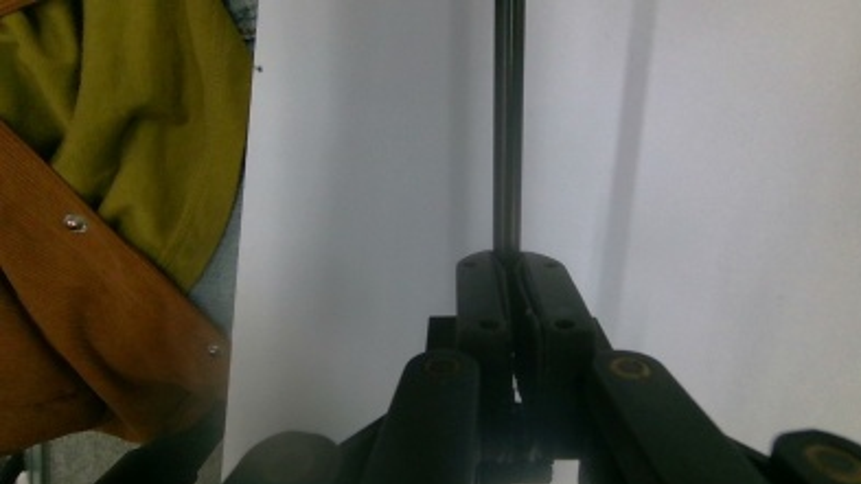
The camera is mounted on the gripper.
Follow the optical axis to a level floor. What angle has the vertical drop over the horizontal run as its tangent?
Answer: 78°
